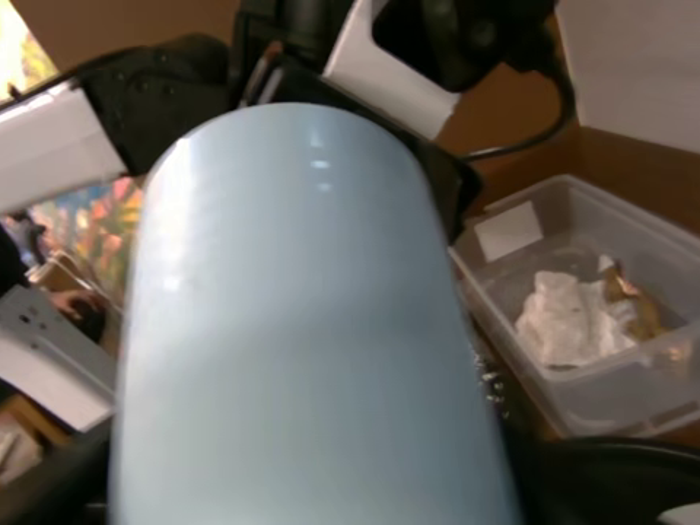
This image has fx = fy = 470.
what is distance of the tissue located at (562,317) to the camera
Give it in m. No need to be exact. 0.54 m
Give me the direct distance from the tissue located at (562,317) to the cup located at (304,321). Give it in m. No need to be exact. 0.52 m
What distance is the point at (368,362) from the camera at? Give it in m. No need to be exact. 0.07 m
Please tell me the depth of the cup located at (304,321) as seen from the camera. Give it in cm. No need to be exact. 7 cm
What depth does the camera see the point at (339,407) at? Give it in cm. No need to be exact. 7 cm
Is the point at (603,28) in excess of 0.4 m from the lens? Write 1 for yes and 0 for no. 1
